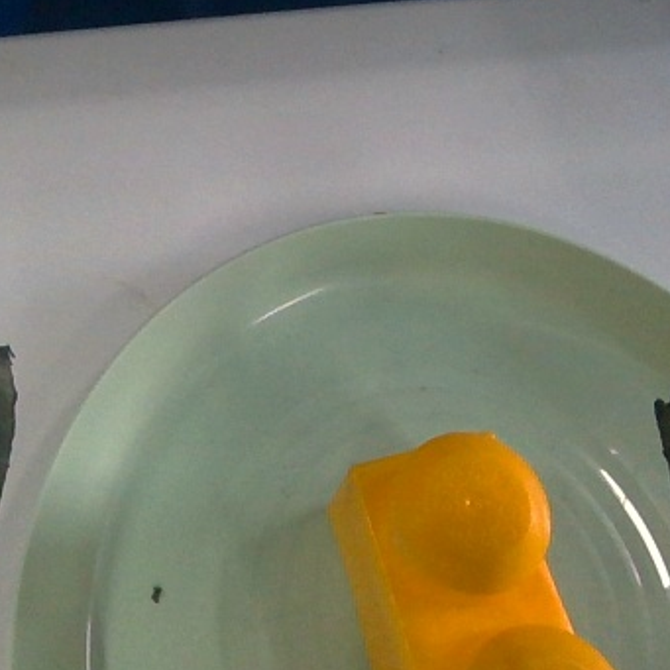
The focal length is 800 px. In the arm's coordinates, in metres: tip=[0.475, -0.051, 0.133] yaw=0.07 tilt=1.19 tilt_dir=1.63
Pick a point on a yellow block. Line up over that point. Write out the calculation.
Yellow block: pixel (464, 553)
Where the gripper would land: (303, 587)
Offset right in the picture ≈ 0.024 m
Offset up in the picture ≈ -0.008 m, ignoring height (the point only appears above the landing spot because of the viewpoint)
Picture right, in the arm's axes = (cos(yaw), sin(yaw)) = (cos(0.07), sin(0.07)) = (0.998, 0.070)
Picture up, in the arm's axes = (-sin(yaw), cos(yaw)) = (-0.070, 0.998)
Move = offset right × picture right + offset up × picture up = 0.024 × (0.998, 0.070) + (-0.008) × (-0.070, 0.998) = (0.025, -0.006) m
Goal = tip + move = (0.475, -0.051) + (0.025, -0.006) = (0.500, -0.057) m
Length of the move = √(0.025² + (-0.006)²) = 0.026 m
Lined up already (within 0.02 m)? 0.026 ≥ 0.02, so no
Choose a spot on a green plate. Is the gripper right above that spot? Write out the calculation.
Green plate: pixel (207, 427)
Where the gripper would land: (303, 587)
Offset right in the picture ≈ -0.023 m
Offset up in the picture ≈ 0.036 m
Picture right, in the arm's axes = (cos(yaw), sin(yaw)) = (cos(0.07), sin(0.07)) = (0.998, 0.070)
Picture up, in the arm's axes = (-sin(yaw), cos(yaw)) = (-0.070, 0.998)
Move = offset right × picture right + offset up × picture up = -0.023 × (0.998, 0.070) + 0.036 × (-0.070, 0.998) = (-0.025, 0.034) m
Goal = tip + move = (0.475, -0.051) + (-0.025, 0.034) = (0.450, -0.017) m
Length of the move = √((-0.025)² + 0.034²) = 0.042 m
Lined up (within 0.02 m)? 0.042 ≥ 0.02, so no
